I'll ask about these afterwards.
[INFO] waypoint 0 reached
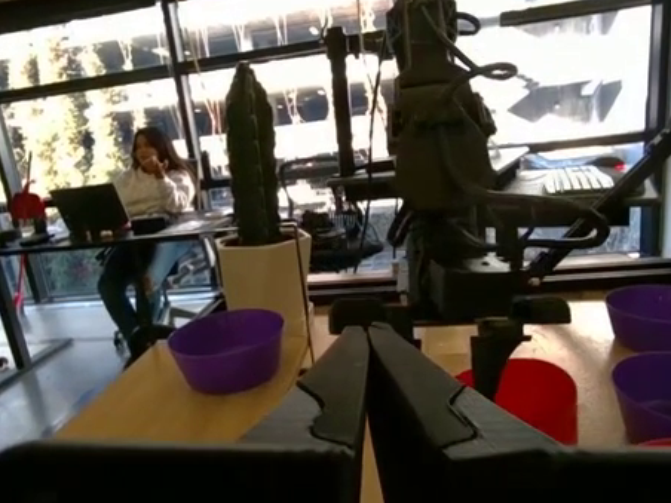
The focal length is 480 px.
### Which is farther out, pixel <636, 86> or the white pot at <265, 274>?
pixel <636, 86>

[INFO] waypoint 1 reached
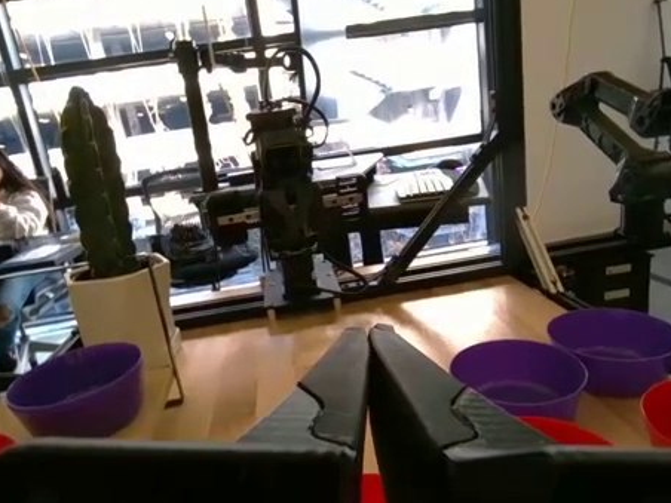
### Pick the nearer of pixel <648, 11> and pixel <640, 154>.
pixel <640, 154>

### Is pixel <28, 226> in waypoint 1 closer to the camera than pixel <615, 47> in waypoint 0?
yes

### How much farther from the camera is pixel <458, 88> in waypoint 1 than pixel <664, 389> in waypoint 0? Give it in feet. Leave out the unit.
8.8

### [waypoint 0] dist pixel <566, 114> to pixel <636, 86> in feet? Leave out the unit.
1.4

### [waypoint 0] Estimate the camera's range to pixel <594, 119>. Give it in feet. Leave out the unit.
9.9

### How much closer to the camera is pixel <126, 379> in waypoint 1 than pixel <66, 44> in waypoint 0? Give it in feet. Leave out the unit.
9.2

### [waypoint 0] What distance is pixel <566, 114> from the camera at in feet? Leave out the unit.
9.9

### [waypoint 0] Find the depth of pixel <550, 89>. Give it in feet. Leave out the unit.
9.9

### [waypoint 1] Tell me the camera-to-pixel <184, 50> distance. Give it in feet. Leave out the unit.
4.2

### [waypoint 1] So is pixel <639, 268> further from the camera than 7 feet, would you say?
no

